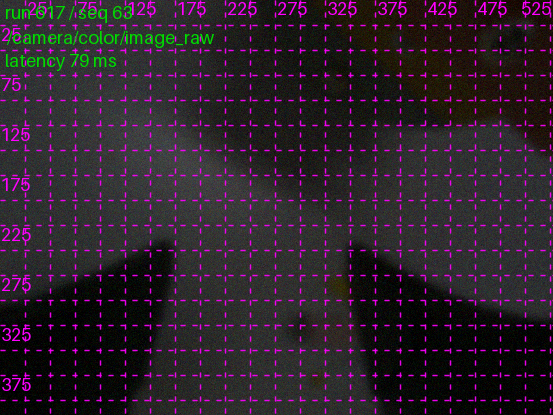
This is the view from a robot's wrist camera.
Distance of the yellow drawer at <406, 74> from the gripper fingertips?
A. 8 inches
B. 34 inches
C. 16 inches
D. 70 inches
A
